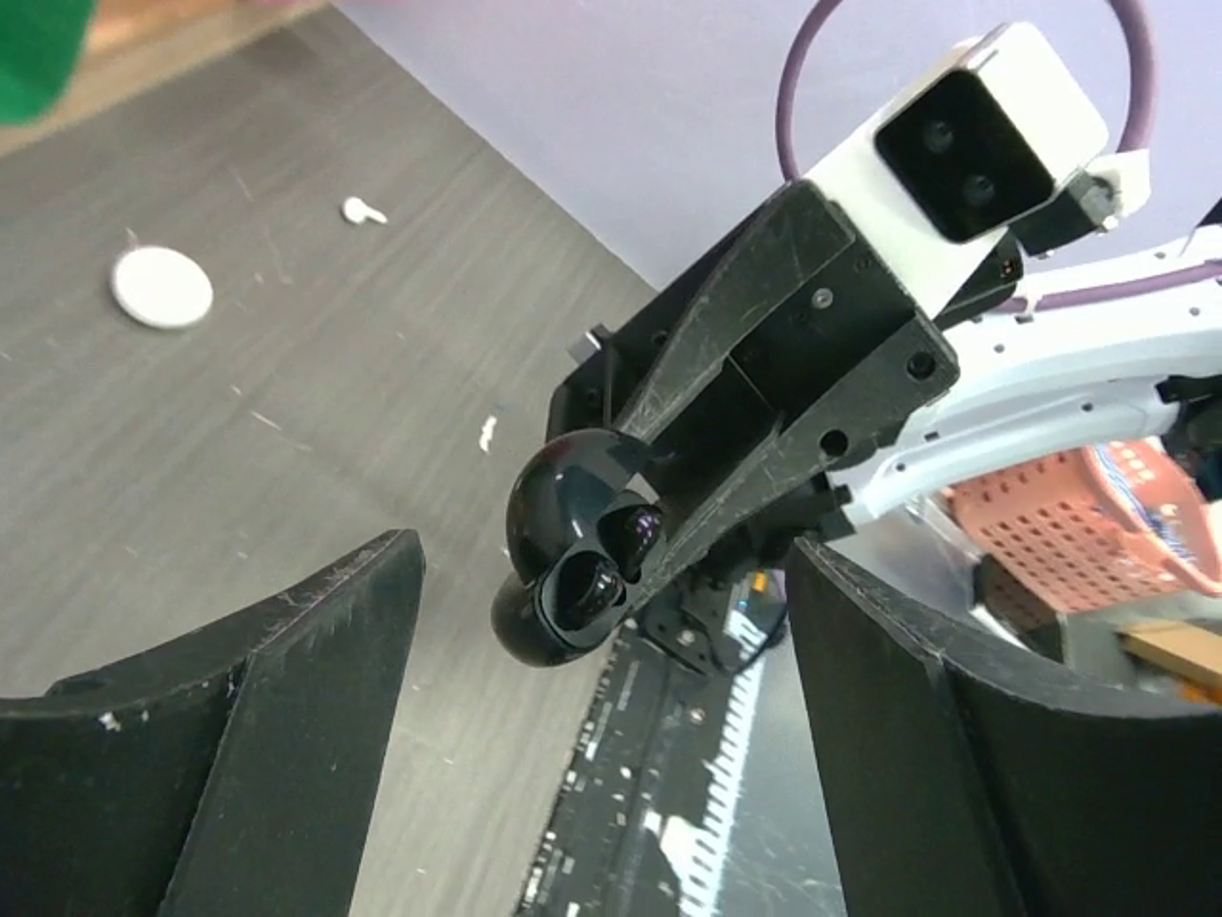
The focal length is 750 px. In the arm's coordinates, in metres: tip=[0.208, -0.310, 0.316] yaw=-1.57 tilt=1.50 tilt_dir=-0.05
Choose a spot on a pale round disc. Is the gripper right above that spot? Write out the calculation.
Pale round disc: at (159, 285)
Going straight down, the gripper lands at: (594, 550)
Offset right in the picture ≈ -0.123 m
Offset up in the picture ≈ 0.253 m
Picture right, in the arm's axes = (cos(yaw), sin(yaw)) = (cos(-1.57), sin(-1.57)) = (0.001, -1.000)
Picture up, in the arm's axes = (-sin(yaw), cos(yaw)) = (1.000, 0.001)
Move = offset right × picture right + offset up × picture up = -0.123 × (0.001, -1.000) + 0.253 × (1.000, 0.001) = (0.253, 0.123) m
Goal = tip + move = (0.208, -0.310) + (0.253, 0.123) = (0.461, -0.187) m
Distance to move = √(0.253² + 0.123²) = 0.281 m
Lined up (within 0.02 m)? 0.281 ≥ 0.02, so no
